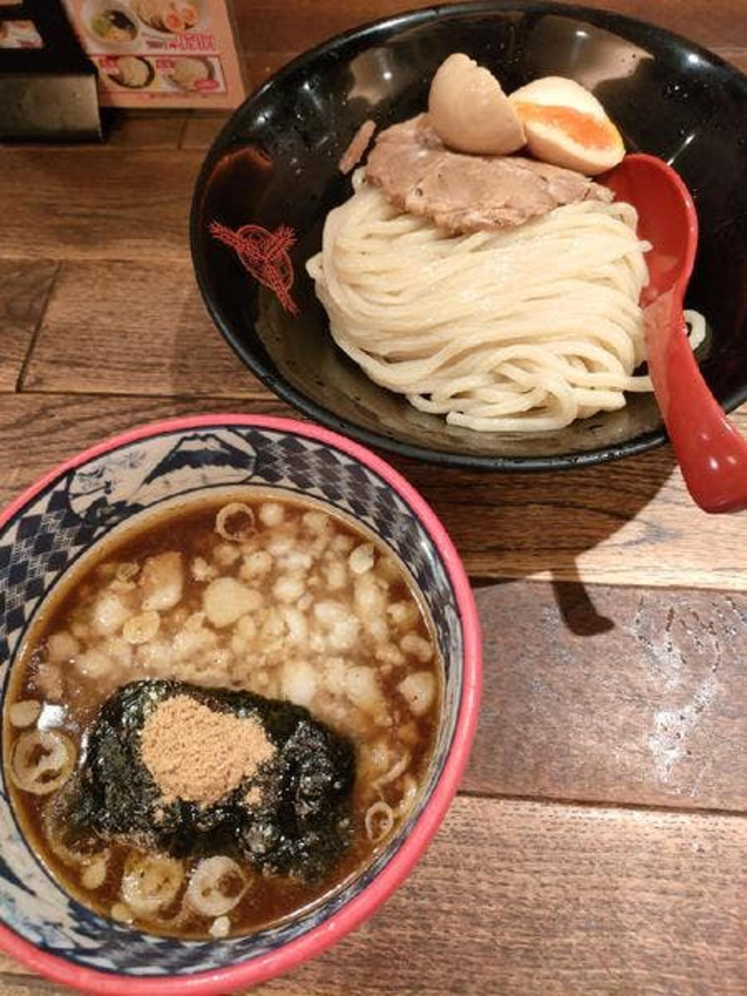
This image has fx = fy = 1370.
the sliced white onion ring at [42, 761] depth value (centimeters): 43.8
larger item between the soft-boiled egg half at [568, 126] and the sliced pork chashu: sliced pork chashu
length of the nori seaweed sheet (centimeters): 8.5
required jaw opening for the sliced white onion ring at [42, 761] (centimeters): 2.0
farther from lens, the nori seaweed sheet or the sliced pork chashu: sliced pork chashu
